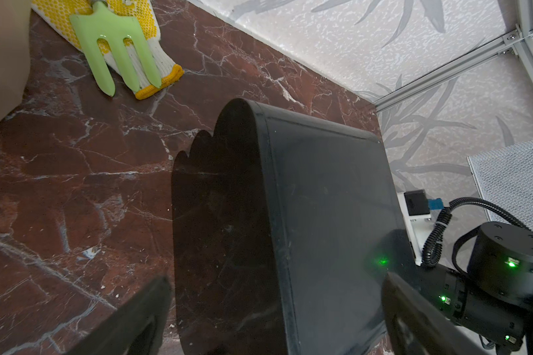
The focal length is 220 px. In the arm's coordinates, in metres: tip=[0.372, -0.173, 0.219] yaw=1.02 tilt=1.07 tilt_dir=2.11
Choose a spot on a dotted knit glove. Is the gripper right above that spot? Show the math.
Dotted knit glove: pixel (146, 25)
Going straight down, the gripper lands at: (152, 274)
Gap right in the image ≈ -0.070 m
Gap up in the image ≈ 0.292 m
Image right, in the arm's axes = (cos(yaw), sin(yaw)) = (cos(1.02), sin(1.02)) = (0.523, 0.852)
Image up, in the arm's axes = (-sin(yaw), cos(yaw)) = (-0.852, 0.523)
Move = gap right × image right + gap up × image up = -0.070 × (0.523, 0.852) + 0.292 × (-0.852, 0.523) = (-0.285, 0.093) m
Target = tip + move = (0.372, -0.173) + (-0.285, 0.093) = (0.087, -0.080) m
Distance to move = √((-0.285)² + 0.093²) = 0.300 m
Lined up (within 0.02 m)? 0.300 ≥ 0.02, so no
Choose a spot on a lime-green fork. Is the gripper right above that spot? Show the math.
Lime-green fork: pixel (110, 41)
Going straight down, the gripper lands at: (152, 274)
Gap right in the image ≈ -0.098 m
Gap up in the image ≈ 0.237 m
Image right, in the arm's axes = (cos(yaw), sin(yaw)) = (cos(1.02), sin(1.02)) = (0.523, 0.852)
Image up, in the arm's axes = (-sin(yaw), cos(yaw)) = (-0.852, 0.523)
Move = gap right × image right + gap up × image up = -0.098 × (0.523, 0.852) + 0.237 × (-0.852, 0.523) = (-0.253, 0.040) m
Target = tip + move = (0.372, -0.173) + (-0.253, 0.040) = (0.119, -0.133) m
Distance to move = √((-0.253)² + 0.040²) = 0.256 m
Lined up (within 0.02 m)? 0.256 ≥ 0.02, so no
